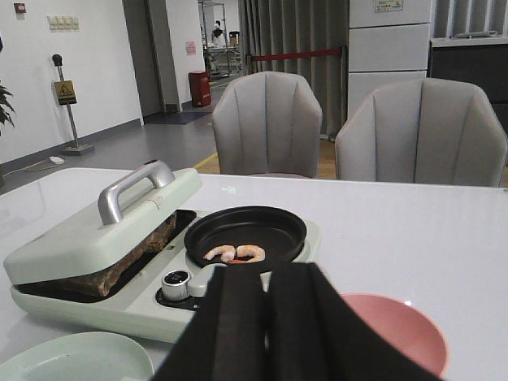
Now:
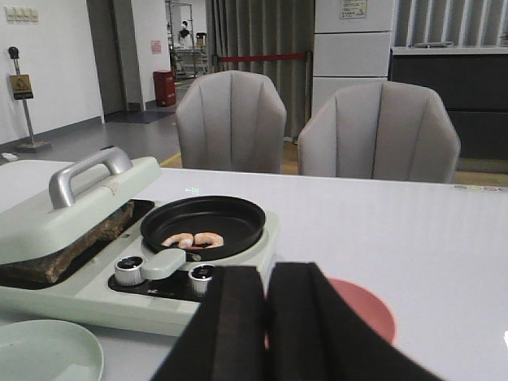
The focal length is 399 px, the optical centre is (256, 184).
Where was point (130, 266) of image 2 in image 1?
[176, 280]
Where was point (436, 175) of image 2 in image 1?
[483, 176]
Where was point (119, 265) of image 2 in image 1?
[166, 279]
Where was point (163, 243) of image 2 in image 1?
[206, 256]
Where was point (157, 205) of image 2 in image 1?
[199, 215]
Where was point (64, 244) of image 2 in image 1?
[114, 260]
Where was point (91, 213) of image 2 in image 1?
[138, 228]
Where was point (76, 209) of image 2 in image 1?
[124, 225]
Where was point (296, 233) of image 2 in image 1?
[336, 242]
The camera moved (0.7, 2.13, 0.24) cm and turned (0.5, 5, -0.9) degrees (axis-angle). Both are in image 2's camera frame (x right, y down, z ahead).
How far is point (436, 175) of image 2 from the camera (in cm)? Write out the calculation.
Same point in image 1: (483, 176)
Lens distortion: small
Corrected for the turn = (483, 176) rotated by (-0.5, -5, 0.9) degrees = (439, 183)
Parallax in y = 183 - 175 = 8 px, too small to triangulate
Estimated depth ≈ 117.9 cm
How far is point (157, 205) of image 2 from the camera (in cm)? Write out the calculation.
Same point in image 1: (199, 215)
Lens distortion: small
Corrected for the turn = (199, 215) rotated by (-0.5, -5, 0.9) degrees = (162, 218)
Parallax in y = 218 - 205 = 13 px
Pixels from centre = 218 - 184 = 34 px
Depth = (focal length * move down - pixels from centre * move ahead) / parallax = (399 * 2.13 - 34 * 0.24) / 13 = (849.87 - 8.16) / 13 = 841.71 / 13 = 64.7 cm
